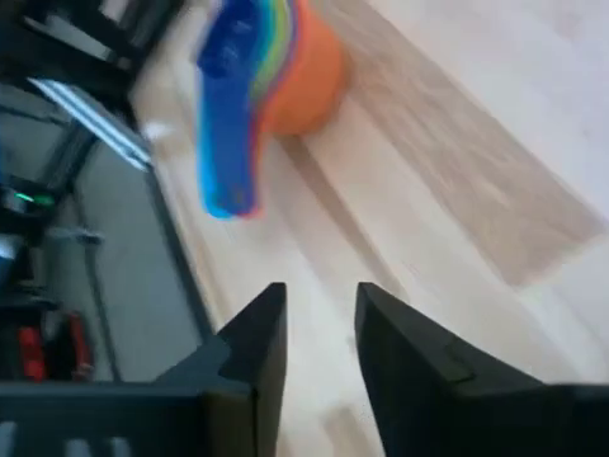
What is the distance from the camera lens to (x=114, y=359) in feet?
6.067

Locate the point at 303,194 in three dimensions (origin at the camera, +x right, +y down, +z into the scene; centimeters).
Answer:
(-0.1, -2.3, 27.9)

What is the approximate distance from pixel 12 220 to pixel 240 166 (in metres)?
0.466

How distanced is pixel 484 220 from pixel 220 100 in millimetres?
158

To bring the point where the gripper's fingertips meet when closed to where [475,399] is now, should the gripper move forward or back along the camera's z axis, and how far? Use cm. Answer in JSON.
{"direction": "back", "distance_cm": 5.6}

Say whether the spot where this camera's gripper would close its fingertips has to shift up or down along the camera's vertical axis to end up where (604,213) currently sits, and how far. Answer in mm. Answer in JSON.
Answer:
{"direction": "up", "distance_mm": 26}

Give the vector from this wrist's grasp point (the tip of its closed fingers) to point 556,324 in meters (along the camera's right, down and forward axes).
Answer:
(0.102, 0.021, 0.070)

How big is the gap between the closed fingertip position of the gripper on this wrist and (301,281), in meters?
0.161

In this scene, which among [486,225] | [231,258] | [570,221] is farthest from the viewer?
[231,258]

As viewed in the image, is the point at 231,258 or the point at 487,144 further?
the point at 231,258

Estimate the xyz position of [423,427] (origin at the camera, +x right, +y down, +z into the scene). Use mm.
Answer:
(19, 32, 66)

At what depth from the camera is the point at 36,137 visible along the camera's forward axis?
2.693m

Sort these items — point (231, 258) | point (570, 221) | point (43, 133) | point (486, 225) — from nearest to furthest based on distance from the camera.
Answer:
point (570, 221) < point (486, 225) < point (231, 258) < point (43, 133)

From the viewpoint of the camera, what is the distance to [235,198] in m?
0.234

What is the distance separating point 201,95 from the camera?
25.1 centimetres

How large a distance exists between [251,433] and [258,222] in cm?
25.0

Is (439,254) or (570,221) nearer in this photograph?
(570,221)

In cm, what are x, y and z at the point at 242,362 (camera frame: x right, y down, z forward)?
(-1.0, 2.1, 6.4)

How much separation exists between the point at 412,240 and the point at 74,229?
2444 millimetres

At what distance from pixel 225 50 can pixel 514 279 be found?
0.653ft

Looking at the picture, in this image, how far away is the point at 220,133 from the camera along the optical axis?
0.238 metres

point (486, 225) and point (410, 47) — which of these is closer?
point (486, 225)

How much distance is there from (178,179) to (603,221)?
1.044 feet

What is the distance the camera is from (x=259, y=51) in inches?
8.87

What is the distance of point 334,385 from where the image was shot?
9.51 inches

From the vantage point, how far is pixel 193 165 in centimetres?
36.7

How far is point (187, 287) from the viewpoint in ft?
1.127
